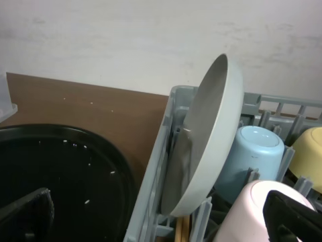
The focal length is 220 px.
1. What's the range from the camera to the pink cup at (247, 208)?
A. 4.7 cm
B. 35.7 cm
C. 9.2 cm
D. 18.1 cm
D
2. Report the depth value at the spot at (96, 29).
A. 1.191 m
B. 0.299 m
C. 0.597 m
C
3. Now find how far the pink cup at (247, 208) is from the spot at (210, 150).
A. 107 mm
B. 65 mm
B
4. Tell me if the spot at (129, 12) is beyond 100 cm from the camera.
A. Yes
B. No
B
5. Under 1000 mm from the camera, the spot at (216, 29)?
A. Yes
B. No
A
